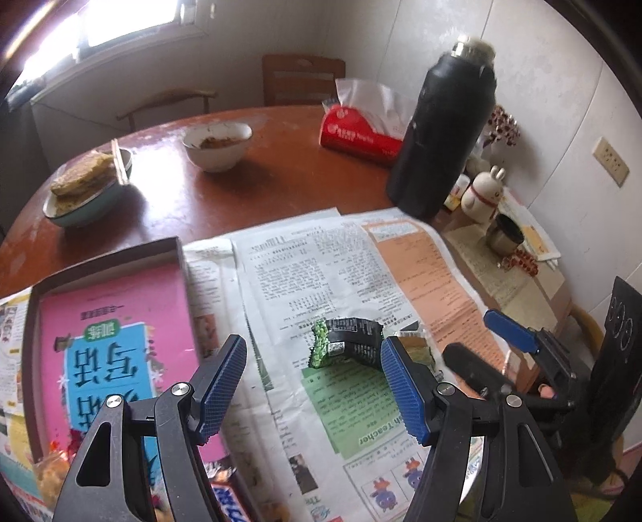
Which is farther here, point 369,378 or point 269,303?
point 269,303

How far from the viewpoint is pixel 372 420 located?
0.188m

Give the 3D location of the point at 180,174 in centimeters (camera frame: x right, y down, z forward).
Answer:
(-22.5, -16.6, 34.4)

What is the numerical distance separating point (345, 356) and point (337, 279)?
0.309ft

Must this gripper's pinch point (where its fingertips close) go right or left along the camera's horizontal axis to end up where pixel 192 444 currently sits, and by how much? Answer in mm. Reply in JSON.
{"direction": "left", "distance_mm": 35}

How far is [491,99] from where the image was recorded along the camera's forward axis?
19.2 cm

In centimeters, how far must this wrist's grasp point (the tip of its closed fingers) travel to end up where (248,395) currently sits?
10.3

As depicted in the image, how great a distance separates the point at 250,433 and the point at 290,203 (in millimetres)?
282

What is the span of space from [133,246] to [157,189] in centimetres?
16.8

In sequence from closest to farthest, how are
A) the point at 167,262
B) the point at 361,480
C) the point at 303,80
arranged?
the point at 361,480 < the point at 167,262 < the point at 303,80

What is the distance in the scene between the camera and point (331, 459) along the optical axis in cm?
16.4

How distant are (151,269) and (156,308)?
4.7cm

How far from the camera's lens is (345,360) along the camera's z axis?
0.715 ft

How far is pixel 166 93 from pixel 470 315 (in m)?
1.335

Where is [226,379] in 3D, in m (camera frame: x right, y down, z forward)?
(-0.035, 0.041, 0.087)

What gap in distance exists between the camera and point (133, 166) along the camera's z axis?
35.0 cm

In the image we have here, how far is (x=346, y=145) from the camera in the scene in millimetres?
427

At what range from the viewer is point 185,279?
0.201m

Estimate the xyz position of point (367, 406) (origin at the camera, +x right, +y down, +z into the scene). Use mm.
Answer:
(46, 118, 195)

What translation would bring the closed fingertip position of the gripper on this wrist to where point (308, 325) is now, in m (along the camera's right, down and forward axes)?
(-0.007, 0.013, 0.103)

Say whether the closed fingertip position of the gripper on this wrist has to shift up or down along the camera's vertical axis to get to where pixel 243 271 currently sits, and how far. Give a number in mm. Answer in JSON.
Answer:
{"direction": "up", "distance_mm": 38}

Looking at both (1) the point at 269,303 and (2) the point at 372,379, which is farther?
(1) the point at 269,303

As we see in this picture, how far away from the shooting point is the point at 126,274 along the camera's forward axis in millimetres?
209

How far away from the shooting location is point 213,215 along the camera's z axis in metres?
0.300

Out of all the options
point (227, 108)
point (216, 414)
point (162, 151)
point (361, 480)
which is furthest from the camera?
point (227, 108)

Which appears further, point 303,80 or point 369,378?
point 303,80

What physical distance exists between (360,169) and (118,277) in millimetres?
414
